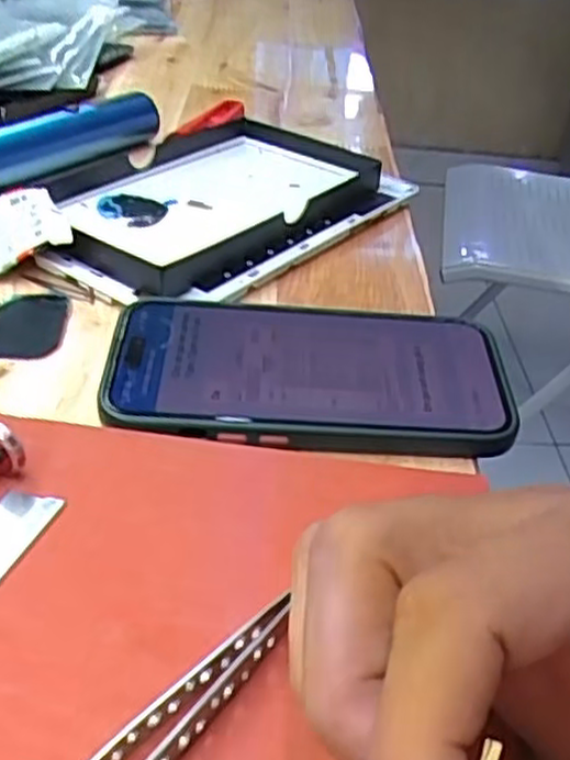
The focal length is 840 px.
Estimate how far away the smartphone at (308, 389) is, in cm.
31.5
